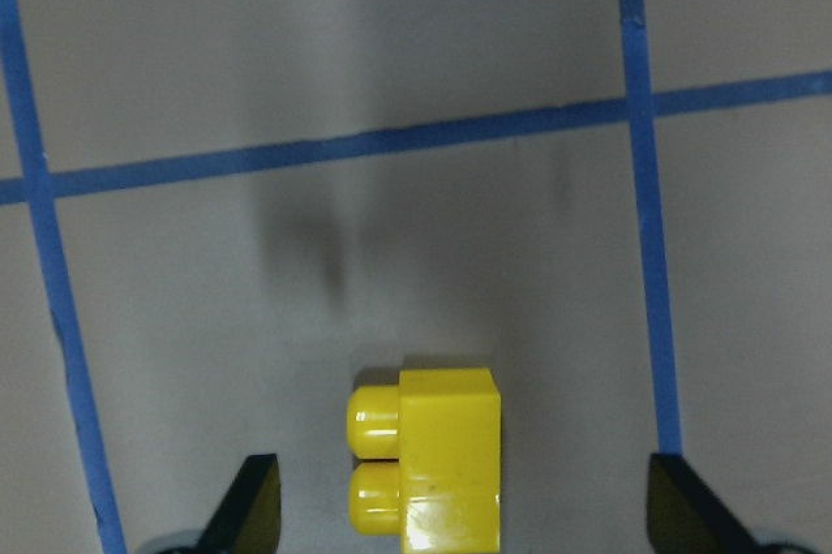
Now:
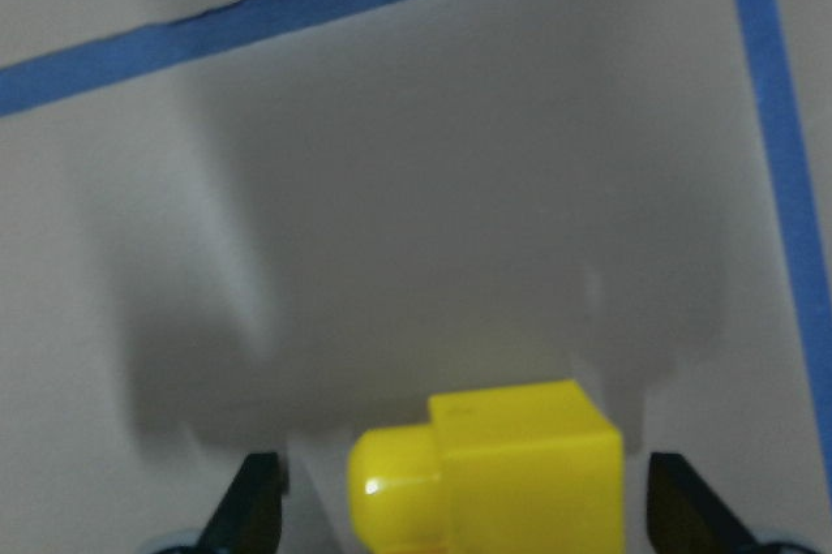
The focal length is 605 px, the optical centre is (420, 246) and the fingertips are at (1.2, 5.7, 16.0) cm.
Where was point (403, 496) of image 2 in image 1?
[377, 423]
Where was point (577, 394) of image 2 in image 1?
[486, 375]
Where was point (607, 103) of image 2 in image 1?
[551, 220]
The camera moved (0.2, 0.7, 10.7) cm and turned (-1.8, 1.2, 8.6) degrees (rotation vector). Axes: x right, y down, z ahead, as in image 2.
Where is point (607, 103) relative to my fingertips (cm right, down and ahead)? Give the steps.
Same point in image 1: (551, 220)
Lens distortion: small
With the camera's turn undone = (551, 220) rotated by (1.8, -1.2, -8.6) degrees = (531, 183)
Disparity in y = 183 - 103 = 80 px
Pixels from centre = 183 - 246 = -63 px
Depth = (focal length × move down - pixels from centre × move ahead) / disparity = (605 × 0.7 - (-63) × 10.7) / 80 = (423.5 - (-674.1)) / 80 = 1097.6 / 80 = 13.7 cm
Right of the camera = (x - centre x) × depth / focal length = (607 - 420) × 13.7 / 605 = 4.2 cm
Down from the camera = (y - centre y) × depth / focal length = (103 - 246) × 13.7 / 605 = -3.2 cm
From the fingertips = (right, down, depth) - fingertips = (4.2, -3.2, 13.7) - (1.2, 5.7, 16.0) = (3.0, -8.9, -2.3) cm
Would closing now pinch that exact spot? no
